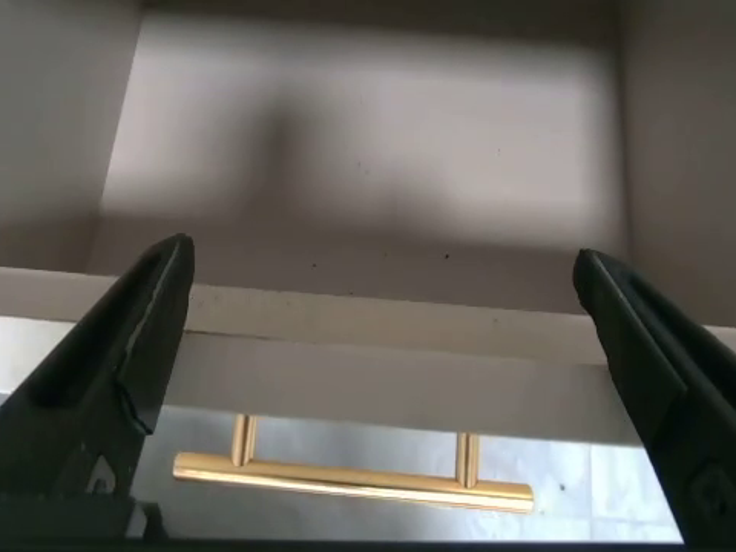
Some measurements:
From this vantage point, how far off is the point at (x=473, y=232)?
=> approx. 33.7 cm
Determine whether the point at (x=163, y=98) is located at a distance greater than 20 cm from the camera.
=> yes
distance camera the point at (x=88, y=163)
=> approx. 29.3 cm
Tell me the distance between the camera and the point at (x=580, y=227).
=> approx. 34.1 cm
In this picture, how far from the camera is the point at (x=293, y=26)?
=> approx. 35.3 cm
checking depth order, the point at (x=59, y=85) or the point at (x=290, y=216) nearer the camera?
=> the point at (x=59, y=85)
